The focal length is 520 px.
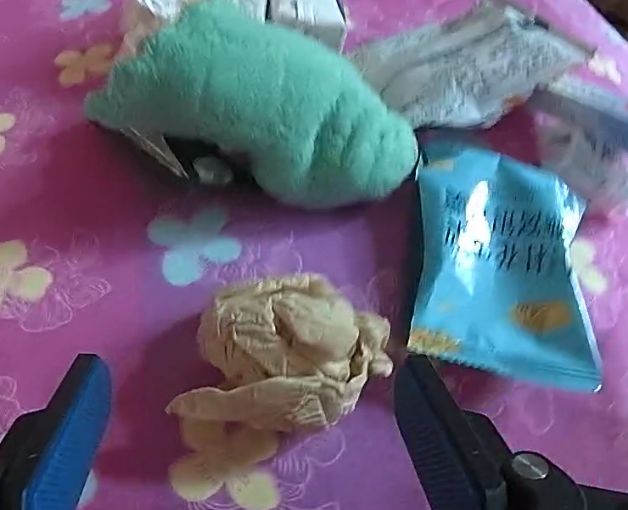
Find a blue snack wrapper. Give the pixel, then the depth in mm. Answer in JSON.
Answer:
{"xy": [501, 276], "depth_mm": 195}

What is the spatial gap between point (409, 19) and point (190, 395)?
30.3cm

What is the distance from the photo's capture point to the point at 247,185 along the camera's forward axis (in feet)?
0.744

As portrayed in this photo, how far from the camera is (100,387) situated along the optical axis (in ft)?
0.353

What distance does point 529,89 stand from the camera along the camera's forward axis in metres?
0.243

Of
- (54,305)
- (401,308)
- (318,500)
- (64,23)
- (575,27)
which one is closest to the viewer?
(318,500)

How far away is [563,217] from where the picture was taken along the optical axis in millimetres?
202

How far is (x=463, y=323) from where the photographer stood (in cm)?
18.2

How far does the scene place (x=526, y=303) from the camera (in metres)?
0.187

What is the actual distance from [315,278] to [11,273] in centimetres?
12.1

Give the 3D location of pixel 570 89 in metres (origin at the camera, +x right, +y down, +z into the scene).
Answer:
(0.138, -0.084, 0.243)

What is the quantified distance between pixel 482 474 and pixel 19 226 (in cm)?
19.7

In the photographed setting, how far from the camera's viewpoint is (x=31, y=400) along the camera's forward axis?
15.6 cm

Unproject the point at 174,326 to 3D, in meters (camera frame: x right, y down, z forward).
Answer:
(-0.050, 0.026, 0.183)

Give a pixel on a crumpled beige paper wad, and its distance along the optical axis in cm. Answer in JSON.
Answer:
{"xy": [284, 356], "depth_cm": 14.6}

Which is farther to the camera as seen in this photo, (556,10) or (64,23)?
(556,10)

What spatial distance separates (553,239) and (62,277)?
0.195 m

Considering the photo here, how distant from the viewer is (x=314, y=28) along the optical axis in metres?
0.231

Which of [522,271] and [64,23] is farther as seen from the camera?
[64,23]
